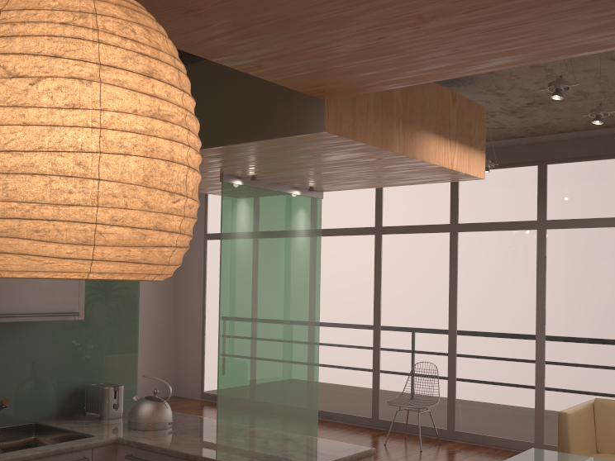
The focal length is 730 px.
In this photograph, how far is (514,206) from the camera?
8020mm

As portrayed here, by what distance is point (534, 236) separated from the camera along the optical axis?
7.86 m

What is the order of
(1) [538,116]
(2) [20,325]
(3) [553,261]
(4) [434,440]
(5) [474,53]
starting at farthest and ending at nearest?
1. (4) [434,440]
2. (3) [553,261]
3. (1) [538,116]
4. (2) [20,325]
5. (5) [474,53]

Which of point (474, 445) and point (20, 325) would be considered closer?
point (20, 325)

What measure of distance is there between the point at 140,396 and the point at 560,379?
5998 millimetres

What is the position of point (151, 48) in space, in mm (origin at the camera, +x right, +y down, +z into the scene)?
(-224, -261, 1061)

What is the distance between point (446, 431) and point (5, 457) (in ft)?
19.2

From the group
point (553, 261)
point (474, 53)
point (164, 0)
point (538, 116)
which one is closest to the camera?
point (164, 0)

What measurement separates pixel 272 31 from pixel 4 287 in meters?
1.99

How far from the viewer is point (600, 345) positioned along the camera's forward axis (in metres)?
7.35

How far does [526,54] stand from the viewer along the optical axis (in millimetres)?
3269

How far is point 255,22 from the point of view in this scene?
294 cm

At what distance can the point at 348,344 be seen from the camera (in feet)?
30.2

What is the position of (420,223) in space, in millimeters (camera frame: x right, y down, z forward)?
(1341, -80, 8709)

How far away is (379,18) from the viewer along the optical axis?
2869mm

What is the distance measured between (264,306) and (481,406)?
3298 mm

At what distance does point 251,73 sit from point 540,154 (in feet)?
16.5

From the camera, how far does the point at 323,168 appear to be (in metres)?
5.44

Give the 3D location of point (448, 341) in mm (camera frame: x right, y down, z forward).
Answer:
(1622, 1281, 8365)

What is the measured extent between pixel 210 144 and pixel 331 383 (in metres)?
5.37

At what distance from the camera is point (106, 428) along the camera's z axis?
13.7 ft

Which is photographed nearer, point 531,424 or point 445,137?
point 445,137

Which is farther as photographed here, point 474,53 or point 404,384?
point 404,384
